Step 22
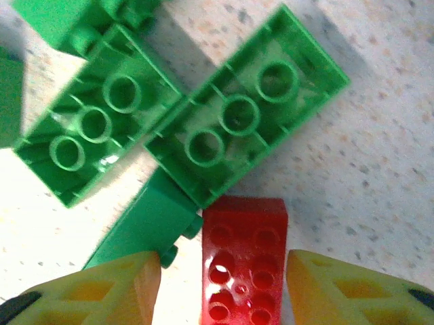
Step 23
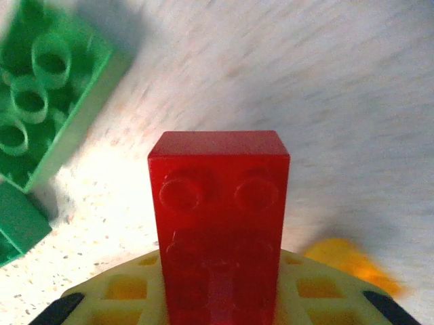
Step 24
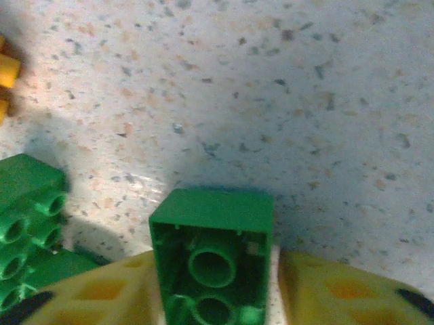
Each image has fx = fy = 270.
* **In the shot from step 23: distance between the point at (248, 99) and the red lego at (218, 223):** 2.5 in
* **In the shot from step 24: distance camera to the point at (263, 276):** 3.0 in
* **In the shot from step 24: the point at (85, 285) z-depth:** 2.8 in
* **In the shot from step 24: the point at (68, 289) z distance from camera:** 2.6 in
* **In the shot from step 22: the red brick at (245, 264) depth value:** 3.9 in
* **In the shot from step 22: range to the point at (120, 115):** 4.1 in
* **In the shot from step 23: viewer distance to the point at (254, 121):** 4.4 in
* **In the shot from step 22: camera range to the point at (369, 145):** 4.1 in
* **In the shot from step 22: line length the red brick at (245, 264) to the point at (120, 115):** 3.0 in
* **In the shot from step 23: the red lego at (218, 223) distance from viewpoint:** 2.4 in
